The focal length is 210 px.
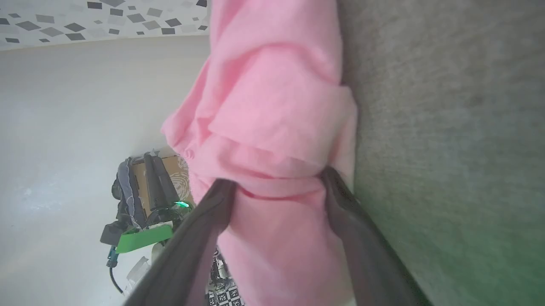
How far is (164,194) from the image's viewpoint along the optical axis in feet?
1.128

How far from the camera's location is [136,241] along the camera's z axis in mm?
276

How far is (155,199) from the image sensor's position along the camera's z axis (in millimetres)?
346
